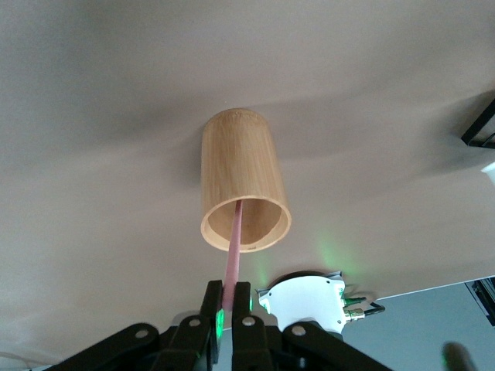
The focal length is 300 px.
1. What's the minimum gripper opening that fits around the wooden cup seen at (x=240, y=162)?
Around 74 mm, I'd say.
2. Please, the length of the wooden cup seen at (x=240, y=162)?
146 mm, roughly.
3. What is the depth value of the thin pale-pink stick seen at (x=230, y=280)?
Around 163 mm.
4. Need depth of the wooden cup seen at (x=240, y=162) from the camera.
I'd estimate 260 mm.
